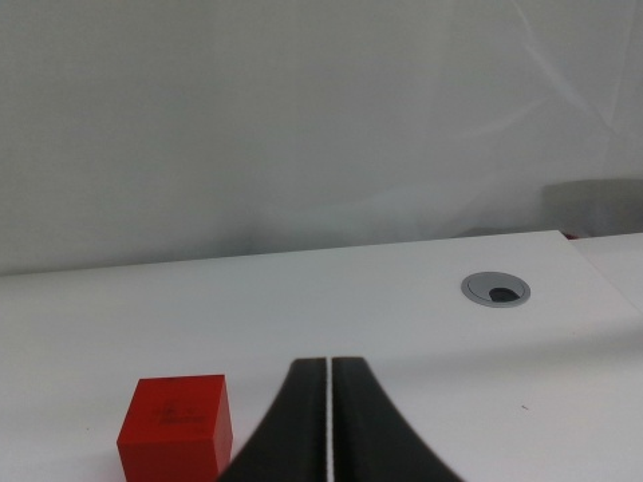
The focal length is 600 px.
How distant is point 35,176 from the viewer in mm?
547

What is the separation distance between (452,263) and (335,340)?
0.544ft

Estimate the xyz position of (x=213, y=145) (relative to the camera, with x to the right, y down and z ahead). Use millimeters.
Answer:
(-101, -90, 565)

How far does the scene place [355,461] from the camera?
0.081 metres

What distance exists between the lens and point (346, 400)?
0.317 ft

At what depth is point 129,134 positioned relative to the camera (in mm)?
546

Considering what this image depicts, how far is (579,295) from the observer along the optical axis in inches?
20.64

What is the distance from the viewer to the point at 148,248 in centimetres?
60.1

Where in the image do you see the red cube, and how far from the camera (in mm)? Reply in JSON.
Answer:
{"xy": [176, 427], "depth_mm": 319}

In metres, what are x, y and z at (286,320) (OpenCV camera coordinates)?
(-0.029, 0.064, 0.487)

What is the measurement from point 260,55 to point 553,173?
1.119 feet

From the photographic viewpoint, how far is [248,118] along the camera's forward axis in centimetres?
56.1

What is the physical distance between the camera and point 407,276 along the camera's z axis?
21.66 inches

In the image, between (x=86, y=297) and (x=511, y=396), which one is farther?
(x=86, y=297)

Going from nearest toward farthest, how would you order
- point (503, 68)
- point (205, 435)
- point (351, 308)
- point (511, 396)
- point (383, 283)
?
1. point (205, 435)
2. point (511, 396)
3. point (351, 308)
4. point (383, 283)
5. point (503, 68)

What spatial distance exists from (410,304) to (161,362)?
0.207 meters

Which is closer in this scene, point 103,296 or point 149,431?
point 149,431

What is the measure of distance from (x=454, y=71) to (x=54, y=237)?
414 millimetres
